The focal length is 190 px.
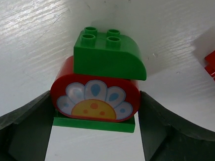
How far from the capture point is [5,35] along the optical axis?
0.481 feet

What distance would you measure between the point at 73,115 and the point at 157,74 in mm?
75

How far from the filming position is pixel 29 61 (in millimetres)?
158

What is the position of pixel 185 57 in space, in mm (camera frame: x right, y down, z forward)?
(61, -18, 152)

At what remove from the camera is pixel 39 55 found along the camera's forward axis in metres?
0.15

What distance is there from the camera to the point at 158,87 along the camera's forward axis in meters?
0.17

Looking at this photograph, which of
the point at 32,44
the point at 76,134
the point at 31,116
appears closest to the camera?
the point at 31,116

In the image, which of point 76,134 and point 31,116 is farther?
point 76,134

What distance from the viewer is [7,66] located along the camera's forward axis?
16.1 cm

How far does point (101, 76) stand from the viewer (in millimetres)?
125

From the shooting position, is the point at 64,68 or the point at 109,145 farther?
the point at 109,145

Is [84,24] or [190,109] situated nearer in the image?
[84,24]

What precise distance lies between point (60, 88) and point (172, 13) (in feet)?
0.31

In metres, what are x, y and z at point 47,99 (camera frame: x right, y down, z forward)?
(-0.039, 0.013, 0.126)

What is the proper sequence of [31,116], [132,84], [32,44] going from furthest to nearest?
[32,44]
[132,84]
[31,116]

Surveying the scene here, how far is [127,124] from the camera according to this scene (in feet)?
0.47

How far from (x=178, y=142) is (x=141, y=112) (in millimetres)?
65

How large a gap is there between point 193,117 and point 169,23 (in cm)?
9.5

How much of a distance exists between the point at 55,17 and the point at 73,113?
7.1 centimetres

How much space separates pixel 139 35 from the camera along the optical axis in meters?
0.14

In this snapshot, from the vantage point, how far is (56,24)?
0.14 m

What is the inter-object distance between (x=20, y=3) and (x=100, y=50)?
7.1cm

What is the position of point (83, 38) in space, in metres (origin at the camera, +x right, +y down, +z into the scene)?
(-0.015, -0.026, 0.119)
